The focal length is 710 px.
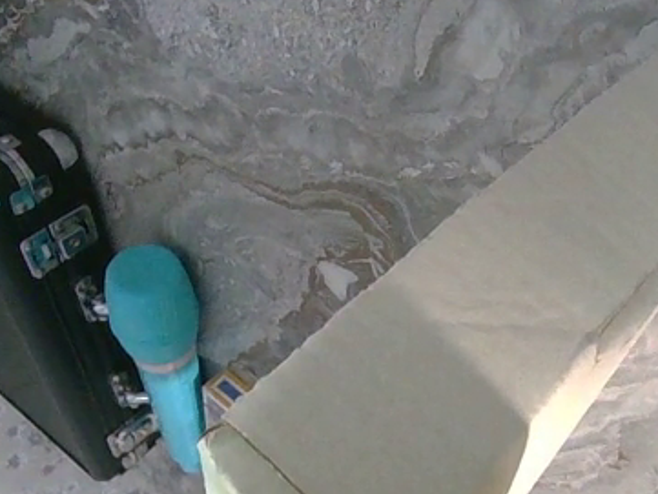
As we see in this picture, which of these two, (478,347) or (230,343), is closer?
(478,347)

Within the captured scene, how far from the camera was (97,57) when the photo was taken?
321 millimetres

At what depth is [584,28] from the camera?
16.2 cm

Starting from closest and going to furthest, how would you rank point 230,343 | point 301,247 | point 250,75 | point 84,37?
1. point 250,75
2. point 301,247
3. point 84,37
4. point 230,343

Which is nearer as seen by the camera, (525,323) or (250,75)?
(525,323)

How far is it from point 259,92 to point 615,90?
0.484 feet

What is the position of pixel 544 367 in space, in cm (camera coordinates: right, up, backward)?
(3.0, -1.7, -9.6)

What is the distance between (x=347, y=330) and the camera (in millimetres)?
98

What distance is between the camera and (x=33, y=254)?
0.380 m

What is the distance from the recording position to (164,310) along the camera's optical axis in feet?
1.168

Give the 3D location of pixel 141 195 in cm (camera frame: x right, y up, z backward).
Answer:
(-9.4, 2.5, -37.0)

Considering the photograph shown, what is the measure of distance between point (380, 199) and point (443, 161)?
3.6 cm

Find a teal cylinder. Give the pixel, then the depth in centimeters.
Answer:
[157, 339], 36.8 centimeters

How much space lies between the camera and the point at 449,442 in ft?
0.290

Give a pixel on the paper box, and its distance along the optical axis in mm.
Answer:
(516, 330), 100 mm

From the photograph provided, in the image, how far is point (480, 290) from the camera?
0.340 feet

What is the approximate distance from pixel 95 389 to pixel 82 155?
16.4 cm

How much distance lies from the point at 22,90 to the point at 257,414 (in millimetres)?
356

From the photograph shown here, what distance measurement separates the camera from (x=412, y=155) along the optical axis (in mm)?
223
